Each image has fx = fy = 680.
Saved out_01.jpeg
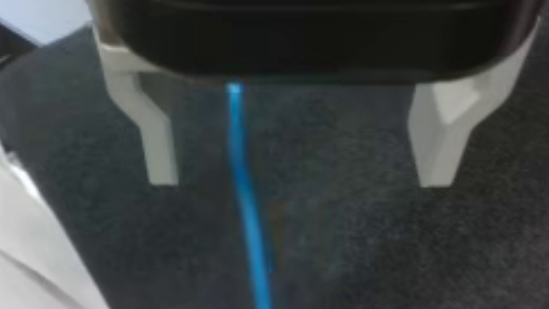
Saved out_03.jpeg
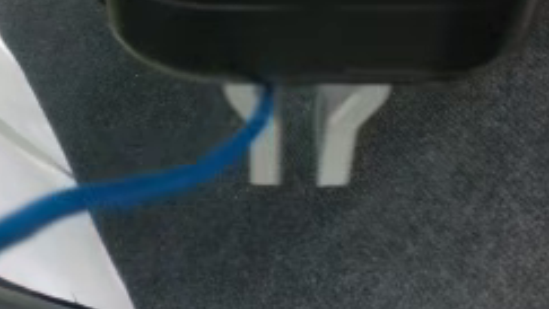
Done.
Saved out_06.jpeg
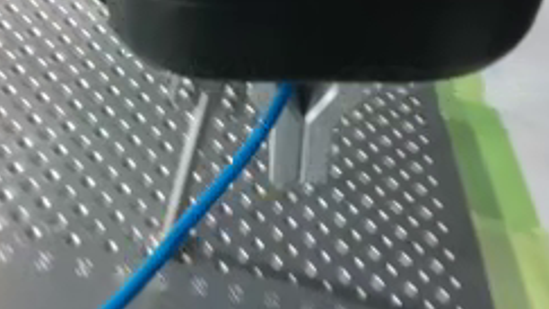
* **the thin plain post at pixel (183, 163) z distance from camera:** 32.7 cm
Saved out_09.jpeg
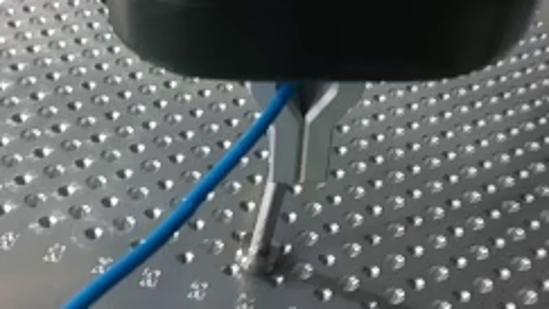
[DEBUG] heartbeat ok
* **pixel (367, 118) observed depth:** 39.5 cm
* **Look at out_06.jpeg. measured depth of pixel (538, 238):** 46.0 cm
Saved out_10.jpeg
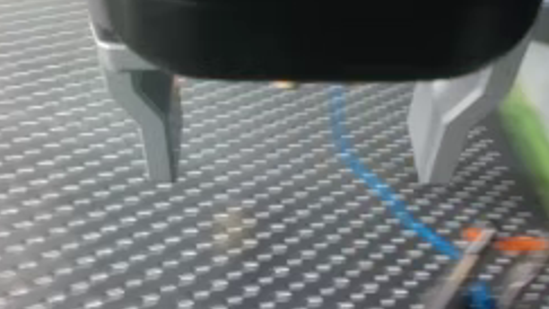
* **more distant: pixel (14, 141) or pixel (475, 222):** Pixel (475, 222)
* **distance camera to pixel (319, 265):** 45.3 cm
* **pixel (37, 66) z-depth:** 54.1 cm
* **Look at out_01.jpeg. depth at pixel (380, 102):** 77.5 cm
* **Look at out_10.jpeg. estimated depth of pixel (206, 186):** 48.4 cm
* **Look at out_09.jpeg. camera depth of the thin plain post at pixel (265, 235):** 28.3 cm
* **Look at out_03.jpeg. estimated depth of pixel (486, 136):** 51.6 cm
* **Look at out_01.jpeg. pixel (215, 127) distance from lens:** 84.4 cm
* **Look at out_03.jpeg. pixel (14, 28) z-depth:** 78.3 cm
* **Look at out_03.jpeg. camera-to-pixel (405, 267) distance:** 50.1 cm
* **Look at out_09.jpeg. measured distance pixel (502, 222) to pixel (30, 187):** 22.7 cm
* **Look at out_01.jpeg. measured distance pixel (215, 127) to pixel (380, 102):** 20.6 cm
